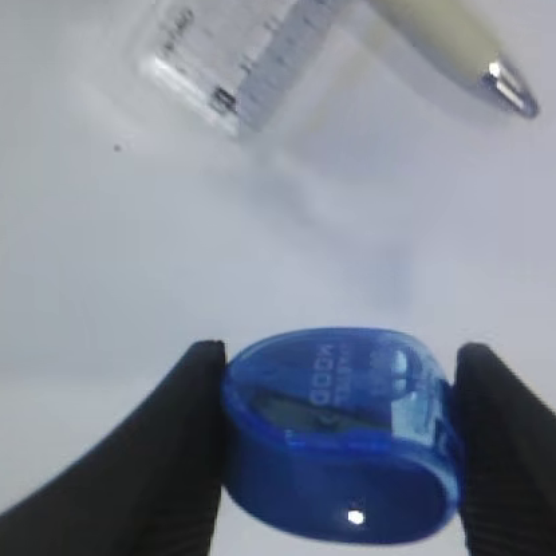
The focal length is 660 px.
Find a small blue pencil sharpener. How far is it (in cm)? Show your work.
Pixel: (346, 453)
Opposite edges: (231, 436), (456, 436)
Apparent span = 456 − 231 = 225 px
Real span ≈ 3.3 cm
Depth = focal length × real span / apparent span = 660 × 3.3 / 225 = 9.7 cm
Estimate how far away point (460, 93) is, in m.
0.15
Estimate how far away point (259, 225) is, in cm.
16.7
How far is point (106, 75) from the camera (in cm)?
15.6
